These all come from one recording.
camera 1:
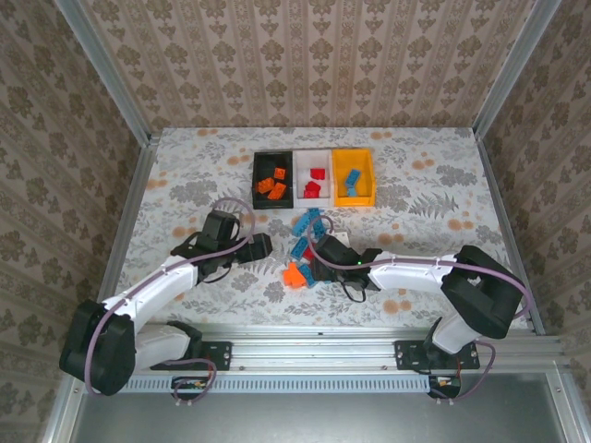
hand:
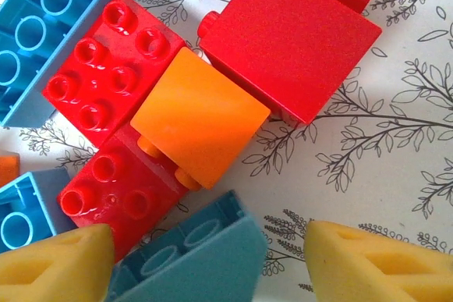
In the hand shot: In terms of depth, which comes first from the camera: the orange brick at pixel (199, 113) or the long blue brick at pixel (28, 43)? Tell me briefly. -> the orange brick
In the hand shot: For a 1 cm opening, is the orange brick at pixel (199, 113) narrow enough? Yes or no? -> No
